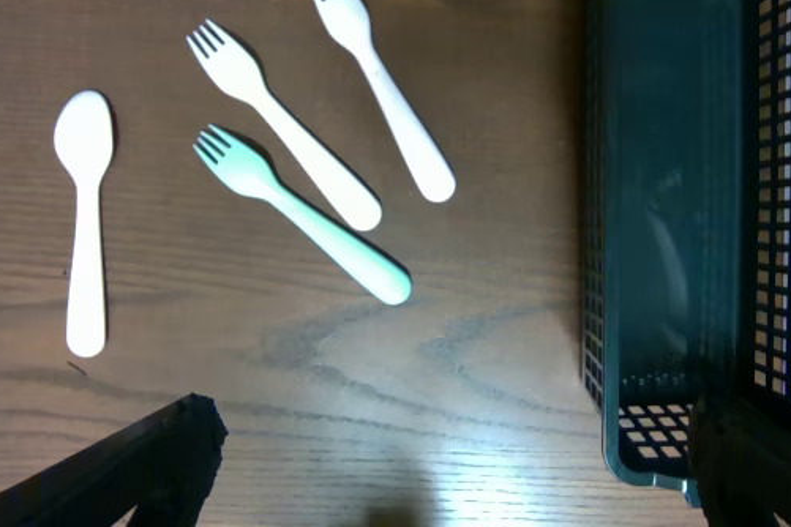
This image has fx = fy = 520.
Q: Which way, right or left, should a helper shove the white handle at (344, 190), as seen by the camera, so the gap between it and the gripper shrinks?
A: right
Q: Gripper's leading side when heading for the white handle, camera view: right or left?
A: left
